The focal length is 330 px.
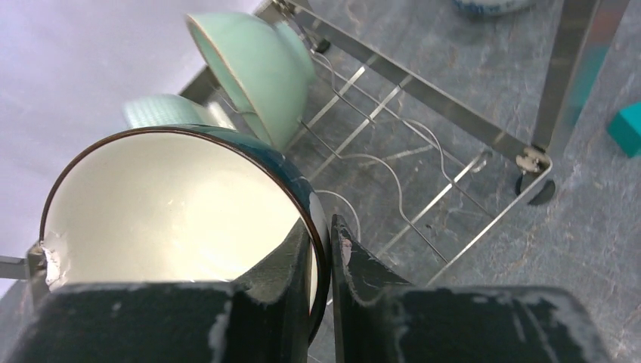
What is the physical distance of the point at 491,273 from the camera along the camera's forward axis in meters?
0.221

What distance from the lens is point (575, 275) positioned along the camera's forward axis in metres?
0.201

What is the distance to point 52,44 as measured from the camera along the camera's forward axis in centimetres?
36.2

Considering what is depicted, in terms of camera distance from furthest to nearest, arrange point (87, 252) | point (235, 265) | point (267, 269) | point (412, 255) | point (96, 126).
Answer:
point (96, 126) → point (412, 255) → point (235, 265) → point (87, 252) → point (267, 269)

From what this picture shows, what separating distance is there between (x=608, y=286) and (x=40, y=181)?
1.987 ft

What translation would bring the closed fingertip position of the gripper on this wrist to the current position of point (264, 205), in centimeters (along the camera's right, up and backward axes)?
(-3.0, 0.7, -2.0)

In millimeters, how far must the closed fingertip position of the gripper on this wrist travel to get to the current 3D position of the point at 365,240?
126

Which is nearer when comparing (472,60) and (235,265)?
(235,265)

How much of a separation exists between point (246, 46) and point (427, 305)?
21.4cm

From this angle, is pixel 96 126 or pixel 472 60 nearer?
pixel 472 60

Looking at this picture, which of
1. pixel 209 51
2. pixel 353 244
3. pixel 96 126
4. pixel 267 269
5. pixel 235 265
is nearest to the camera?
pixel 267 269

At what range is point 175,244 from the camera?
171 millimetres

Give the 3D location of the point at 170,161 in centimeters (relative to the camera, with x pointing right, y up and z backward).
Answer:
(-7.2, 1.0, -15.0)

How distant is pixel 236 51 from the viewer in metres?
0.206

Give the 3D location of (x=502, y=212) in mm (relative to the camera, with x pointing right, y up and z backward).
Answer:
(120, -21, -221)

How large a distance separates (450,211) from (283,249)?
181 millimetres

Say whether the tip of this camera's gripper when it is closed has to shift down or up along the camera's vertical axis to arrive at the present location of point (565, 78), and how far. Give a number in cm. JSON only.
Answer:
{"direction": "up", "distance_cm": 5.6}

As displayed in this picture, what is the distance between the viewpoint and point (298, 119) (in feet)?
0.836

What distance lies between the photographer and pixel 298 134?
13.29 inches

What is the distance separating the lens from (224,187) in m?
0.167

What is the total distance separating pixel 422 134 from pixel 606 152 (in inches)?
4.92

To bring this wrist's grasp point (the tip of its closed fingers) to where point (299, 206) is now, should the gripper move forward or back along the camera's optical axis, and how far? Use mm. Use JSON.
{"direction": "back", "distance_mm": 30}

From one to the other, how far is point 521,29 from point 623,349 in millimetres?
242

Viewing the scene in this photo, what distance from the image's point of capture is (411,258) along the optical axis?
246mm

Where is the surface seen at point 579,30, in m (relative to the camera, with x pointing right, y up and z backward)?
(0.079, 0.047, -0.100)

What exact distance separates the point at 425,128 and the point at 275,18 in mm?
177

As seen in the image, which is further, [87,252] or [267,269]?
[87,252]
